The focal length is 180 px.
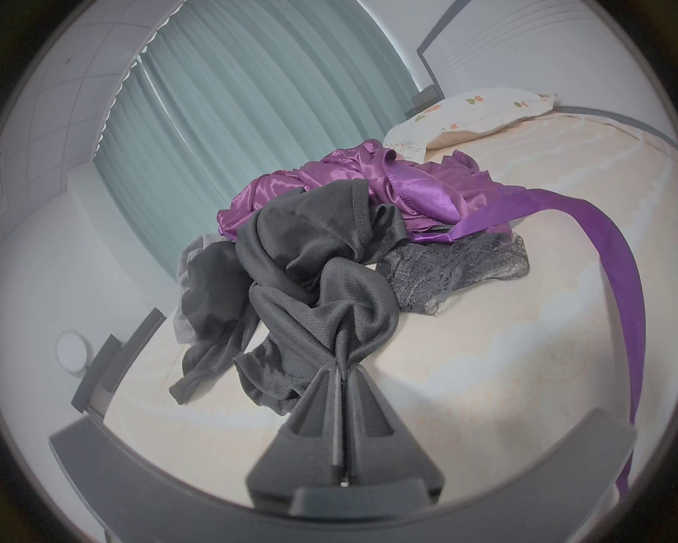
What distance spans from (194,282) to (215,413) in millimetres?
121

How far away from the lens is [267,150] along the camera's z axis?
114.7 centimetres

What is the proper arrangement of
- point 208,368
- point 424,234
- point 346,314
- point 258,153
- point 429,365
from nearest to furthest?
point 429,365 → point 346,314 → point 424,234 → point 208,368 → point 258,153

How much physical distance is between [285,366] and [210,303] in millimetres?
102

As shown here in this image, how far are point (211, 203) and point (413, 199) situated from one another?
183.9cm

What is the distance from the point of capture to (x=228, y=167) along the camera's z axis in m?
1.213

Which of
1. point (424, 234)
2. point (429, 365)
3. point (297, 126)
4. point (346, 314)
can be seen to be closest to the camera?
point (429, 365)

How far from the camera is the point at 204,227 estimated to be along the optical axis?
5.060 ft

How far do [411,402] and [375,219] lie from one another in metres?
0.117

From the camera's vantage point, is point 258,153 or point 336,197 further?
point 258,153

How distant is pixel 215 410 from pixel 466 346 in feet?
0.599

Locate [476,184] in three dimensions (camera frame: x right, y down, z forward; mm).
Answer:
(122, -77, 128)

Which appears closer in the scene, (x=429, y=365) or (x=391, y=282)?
(x=429, y=365)

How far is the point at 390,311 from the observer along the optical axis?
0.095 m

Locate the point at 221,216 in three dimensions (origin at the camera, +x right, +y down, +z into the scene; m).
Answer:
(-0.178, -0.084, 0.242)

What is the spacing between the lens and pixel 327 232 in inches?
5.47

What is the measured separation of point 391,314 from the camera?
0.312ft

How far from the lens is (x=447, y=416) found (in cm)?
5.1

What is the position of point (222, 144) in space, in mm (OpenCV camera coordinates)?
(-913, -996, 1104)

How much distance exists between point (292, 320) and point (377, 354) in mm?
54

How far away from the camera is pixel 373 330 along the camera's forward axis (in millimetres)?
91

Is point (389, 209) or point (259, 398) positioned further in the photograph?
point (389, 209)

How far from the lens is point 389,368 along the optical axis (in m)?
0.081
